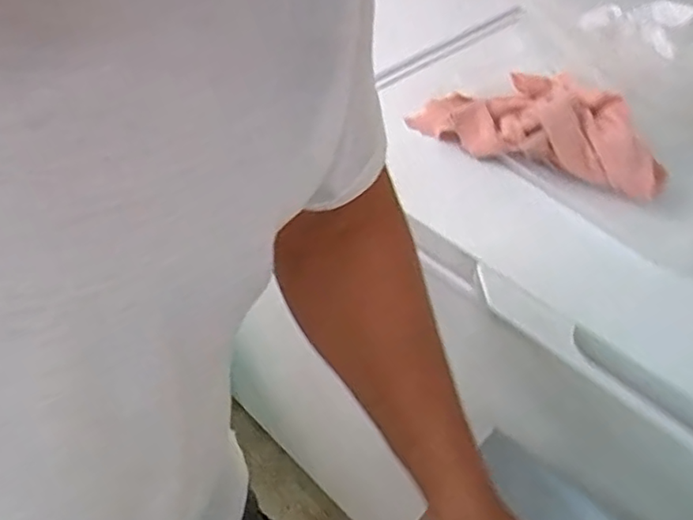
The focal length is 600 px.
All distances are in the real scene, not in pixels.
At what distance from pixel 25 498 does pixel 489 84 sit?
0.725 meters

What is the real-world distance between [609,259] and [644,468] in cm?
18.1

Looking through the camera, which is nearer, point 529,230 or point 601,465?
point 601,465

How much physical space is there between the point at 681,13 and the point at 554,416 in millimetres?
388

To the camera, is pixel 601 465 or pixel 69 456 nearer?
pixel 69 456

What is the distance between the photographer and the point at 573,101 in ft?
2.021

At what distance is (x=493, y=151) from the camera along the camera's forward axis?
0.586m

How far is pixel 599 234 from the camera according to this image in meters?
0.534

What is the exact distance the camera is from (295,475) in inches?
55.46

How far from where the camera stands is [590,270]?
564mm

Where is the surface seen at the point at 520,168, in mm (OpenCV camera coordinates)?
(167, -86, 575)

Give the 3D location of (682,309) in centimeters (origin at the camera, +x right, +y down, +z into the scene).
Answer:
(30.0, 4.5, 53.0)

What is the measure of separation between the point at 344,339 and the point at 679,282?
11.77 inches

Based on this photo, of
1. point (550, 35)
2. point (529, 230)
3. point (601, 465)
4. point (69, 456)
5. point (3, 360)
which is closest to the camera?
point (3, 360)

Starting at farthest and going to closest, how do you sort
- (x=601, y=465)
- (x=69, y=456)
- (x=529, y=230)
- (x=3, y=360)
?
(x=529, y=230)
(x=601, y=465)
(x=69, y=456)
(x=3, y=360)

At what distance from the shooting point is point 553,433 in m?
0.540

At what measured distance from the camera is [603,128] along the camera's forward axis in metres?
0.566

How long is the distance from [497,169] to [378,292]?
26.6 centimetres

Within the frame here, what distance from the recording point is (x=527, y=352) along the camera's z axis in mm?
518

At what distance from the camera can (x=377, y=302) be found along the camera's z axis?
390mm

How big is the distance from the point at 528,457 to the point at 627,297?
174mm

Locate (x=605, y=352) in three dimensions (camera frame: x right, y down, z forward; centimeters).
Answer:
(19.6, 7.1, 44.7)

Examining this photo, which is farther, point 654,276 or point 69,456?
point 654,276
